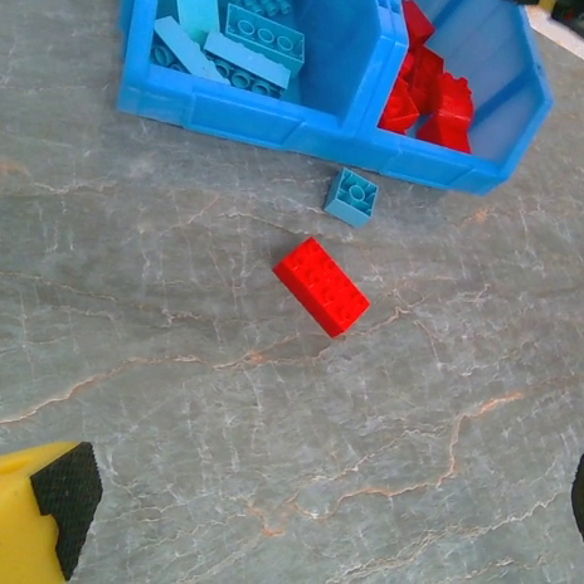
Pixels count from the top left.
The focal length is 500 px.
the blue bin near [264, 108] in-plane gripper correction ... left 0.05 meters, then up 0.03 meters
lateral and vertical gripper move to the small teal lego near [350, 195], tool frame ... right 0.01 meters, then down 0.03 meters
